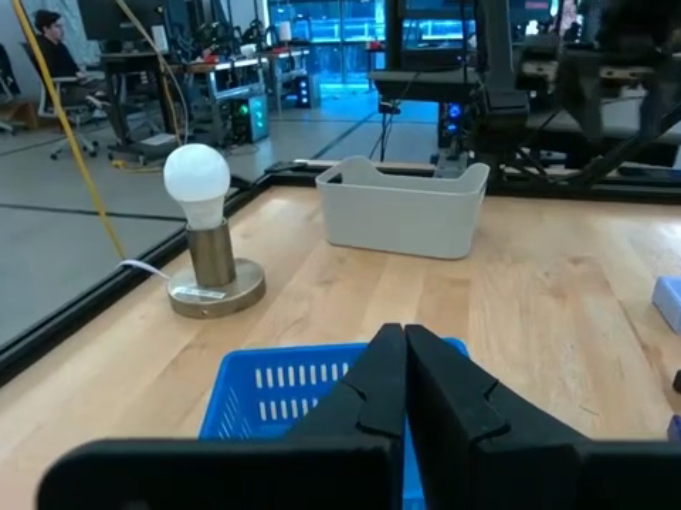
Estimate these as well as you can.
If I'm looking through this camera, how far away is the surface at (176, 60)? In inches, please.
165.7 in, roughly.
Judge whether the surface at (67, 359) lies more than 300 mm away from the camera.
Yes
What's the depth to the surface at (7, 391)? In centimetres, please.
36.0 cm.
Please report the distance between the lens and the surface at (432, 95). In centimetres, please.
It's 111.3 cm away.
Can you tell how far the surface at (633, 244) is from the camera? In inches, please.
Estimated at 21.5 in.
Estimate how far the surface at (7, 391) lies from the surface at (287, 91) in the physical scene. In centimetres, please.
About 518.5 cm.
